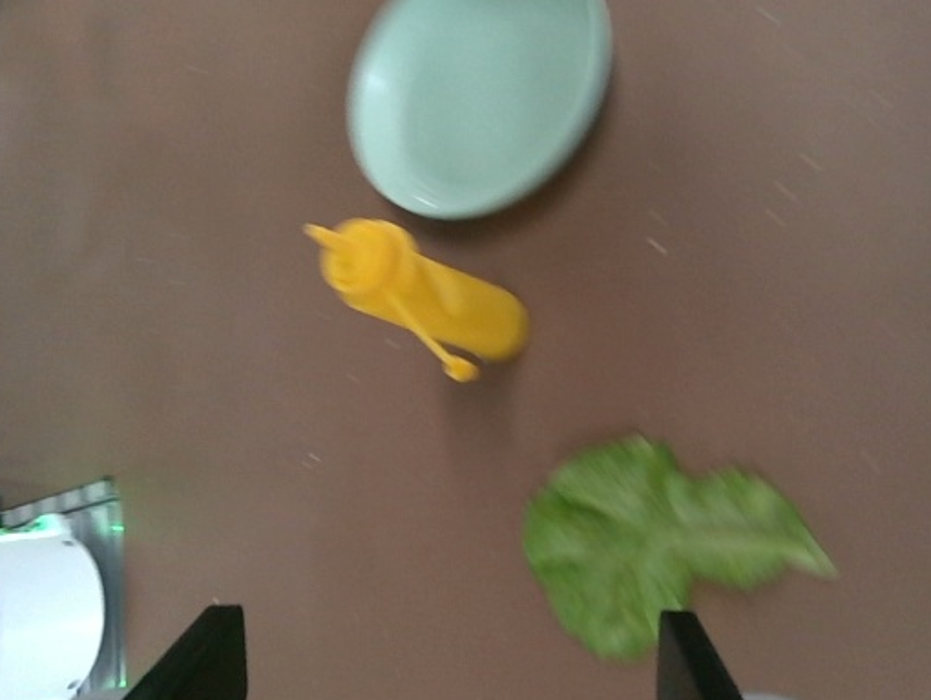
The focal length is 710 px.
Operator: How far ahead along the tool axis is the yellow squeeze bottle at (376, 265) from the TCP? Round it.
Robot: approx. 18 centimeters
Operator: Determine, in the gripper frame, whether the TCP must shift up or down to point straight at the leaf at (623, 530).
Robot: down
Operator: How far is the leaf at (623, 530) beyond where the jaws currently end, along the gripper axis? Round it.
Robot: approx. 22 centimeters
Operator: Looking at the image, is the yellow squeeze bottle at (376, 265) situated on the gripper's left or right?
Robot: left
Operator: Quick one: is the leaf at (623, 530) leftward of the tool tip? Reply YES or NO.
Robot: NO
